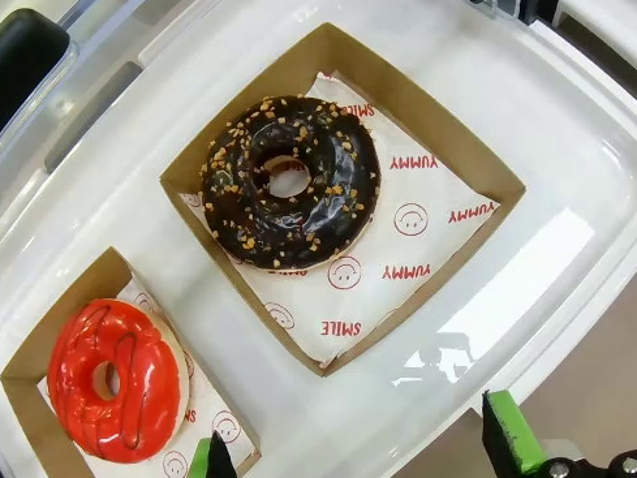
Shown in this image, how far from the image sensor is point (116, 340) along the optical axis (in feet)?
0.745

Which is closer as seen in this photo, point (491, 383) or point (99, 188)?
point (491, 383)

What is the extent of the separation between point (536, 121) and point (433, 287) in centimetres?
10.7

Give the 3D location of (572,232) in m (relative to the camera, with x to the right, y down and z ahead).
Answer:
(0.130, -0.005, 0.218)

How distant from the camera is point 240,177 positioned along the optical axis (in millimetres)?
234

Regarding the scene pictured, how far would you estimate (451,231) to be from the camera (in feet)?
0.753

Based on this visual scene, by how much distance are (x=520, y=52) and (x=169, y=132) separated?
0.211m

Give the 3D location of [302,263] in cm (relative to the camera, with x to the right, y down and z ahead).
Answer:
(-0.8, 1.2, 22.7)

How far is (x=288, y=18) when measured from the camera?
10.75 inches

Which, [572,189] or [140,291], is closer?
[572,189]

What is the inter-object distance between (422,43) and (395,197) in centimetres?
9.2

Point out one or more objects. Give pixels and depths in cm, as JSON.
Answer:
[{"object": "red glazed donut", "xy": [113, 377], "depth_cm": 24.3}]

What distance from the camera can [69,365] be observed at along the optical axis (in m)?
0.229

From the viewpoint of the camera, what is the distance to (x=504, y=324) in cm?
21.5

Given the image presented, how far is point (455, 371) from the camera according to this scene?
215 millimetres

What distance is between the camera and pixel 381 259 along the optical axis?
0.771 ft

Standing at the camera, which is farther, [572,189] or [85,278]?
[85,278]

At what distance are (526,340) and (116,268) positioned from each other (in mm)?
221
